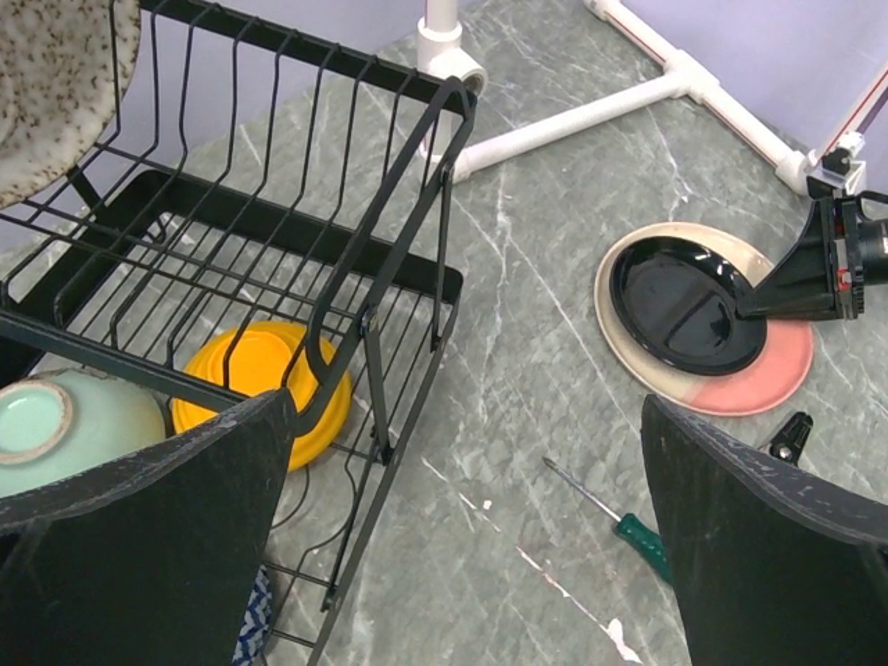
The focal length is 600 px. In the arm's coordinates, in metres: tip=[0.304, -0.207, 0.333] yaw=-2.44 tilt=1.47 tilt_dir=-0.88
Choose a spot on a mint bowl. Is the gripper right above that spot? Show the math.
Mint bowl: pixel (36, 423)
Spot straight below the gripper: (430, 610)
Error right in the picture ≈ -0.245 m
Error up in the picture ≈ 0.082 m
Picture right, in the arm's axes = (cos(yaw), sin(yaw)) = (cos(-2.44), sin(-2.44)) = (-0.764, -0.645)
Picture up, in the arm's axes = (-sin(yaw), cos(yaw)) = (0.645, -0.764)
Move = error right · picture right + error up · picture up = -0.245 · (-0.764, -0.645) + 0.082 · (0.645, -0.764) = (0.240, 0.095) m
Goal = tip + move = (0.304, -0.207) + (0.240, 0.095) = (0.544, -0.112) m
Length of the move = √(0.240² + 0.095²) = 0.258 m
Lined up (within 0.02 m)? 0.258 ≥ 0.02, so no
